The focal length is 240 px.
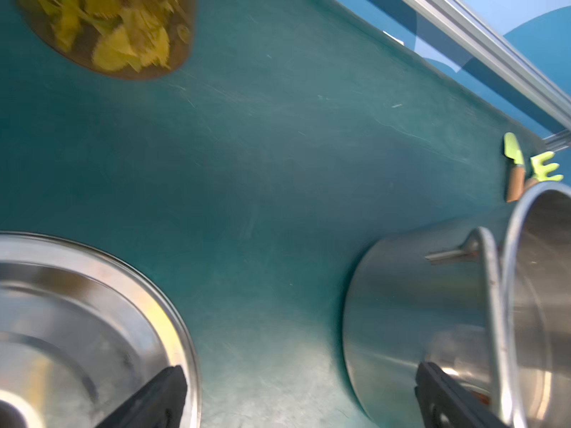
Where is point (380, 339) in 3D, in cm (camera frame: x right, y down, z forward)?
(8.6, 10.5, 20.6)

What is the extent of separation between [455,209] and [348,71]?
275mm

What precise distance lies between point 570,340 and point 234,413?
36.9 centimetres

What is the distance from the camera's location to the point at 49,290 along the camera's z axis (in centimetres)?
17.9

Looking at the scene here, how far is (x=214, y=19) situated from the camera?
0.277m

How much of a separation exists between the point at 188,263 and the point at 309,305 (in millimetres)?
128

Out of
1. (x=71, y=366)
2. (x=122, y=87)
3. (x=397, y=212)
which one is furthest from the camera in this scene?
(x=397, y=212)

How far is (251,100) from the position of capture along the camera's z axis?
0.275 meters

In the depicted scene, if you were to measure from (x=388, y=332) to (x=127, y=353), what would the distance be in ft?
0.681

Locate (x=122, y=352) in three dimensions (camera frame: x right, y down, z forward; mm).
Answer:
(-120, 97, 186)

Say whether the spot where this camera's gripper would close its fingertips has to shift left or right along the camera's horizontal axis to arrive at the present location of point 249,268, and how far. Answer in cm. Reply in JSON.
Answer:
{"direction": "left", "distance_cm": 4.1}

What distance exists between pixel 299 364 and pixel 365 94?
0.345 m

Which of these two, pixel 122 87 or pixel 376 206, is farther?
pixel 376 206

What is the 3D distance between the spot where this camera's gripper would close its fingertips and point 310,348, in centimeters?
17.4

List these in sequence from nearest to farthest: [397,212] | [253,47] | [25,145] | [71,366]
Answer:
[71,366], [25,145], [253,47], [397,212]

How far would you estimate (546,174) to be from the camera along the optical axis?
0.530m

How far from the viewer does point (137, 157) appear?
223 mm

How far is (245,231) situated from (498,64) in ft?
1.741

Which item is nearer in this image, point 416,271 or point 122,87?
point 416,271

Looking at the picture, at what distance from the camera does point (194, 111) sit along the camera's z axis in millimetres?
249

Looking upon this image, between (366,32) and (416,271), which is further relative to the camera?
(366,32)

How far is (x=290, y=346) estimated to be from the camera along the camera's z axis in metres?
0.240

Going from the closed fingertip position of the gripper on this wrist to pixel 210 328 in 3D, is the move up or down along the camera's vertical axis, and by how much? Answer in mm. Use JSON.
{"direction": "down", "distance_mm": 44}

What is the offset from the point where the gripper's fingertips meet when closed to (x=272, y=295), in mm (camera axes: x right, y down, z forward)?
(-19, 25, 149)

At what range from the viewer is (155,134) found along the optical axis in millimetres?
232

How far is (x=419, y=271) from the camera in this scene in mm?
191

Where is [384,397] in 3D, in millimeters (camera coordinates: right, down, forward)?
(90, 155, 206)
